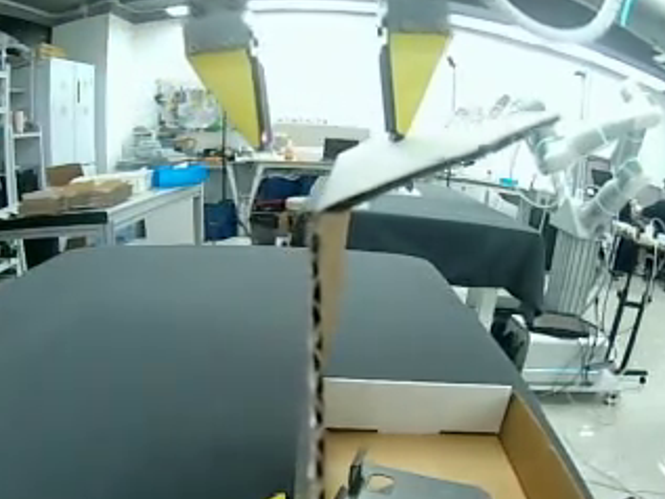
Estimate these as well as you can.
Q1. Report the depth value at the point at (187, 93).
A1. About 4.540 m.

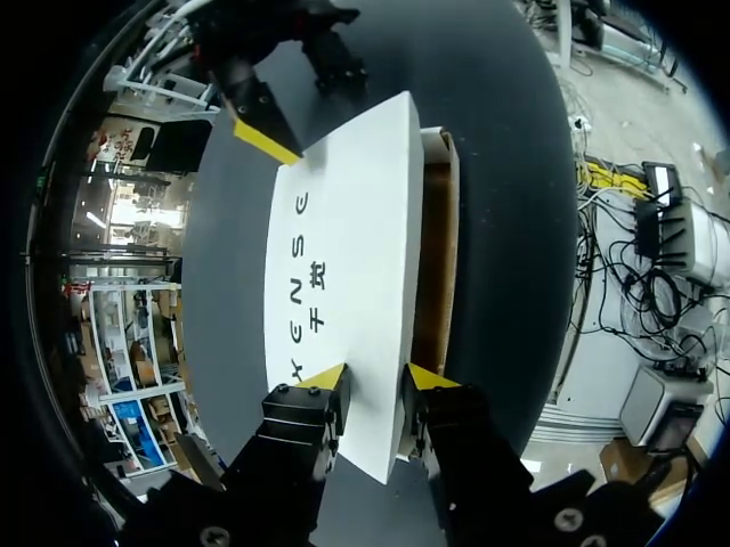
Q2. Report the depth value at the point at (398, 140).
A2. About 0.097 m.

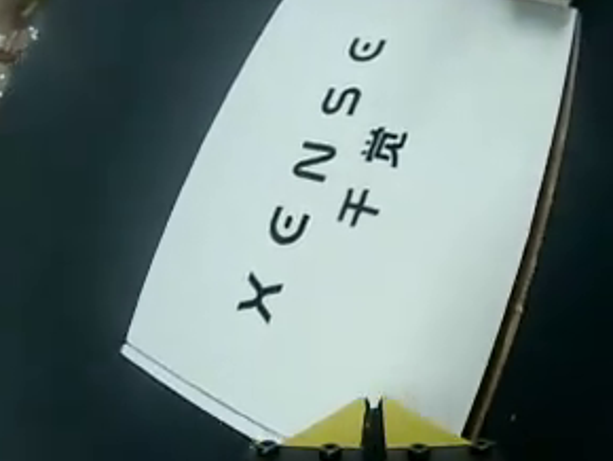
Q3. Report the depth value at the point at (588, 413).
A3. About 0.132 m.

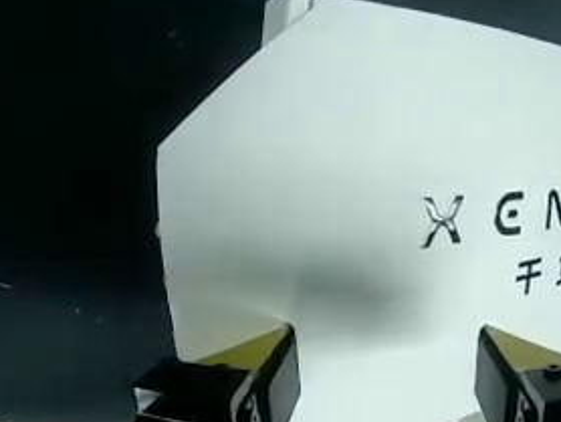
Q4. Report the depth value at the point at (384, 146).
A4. About 0.117 m.

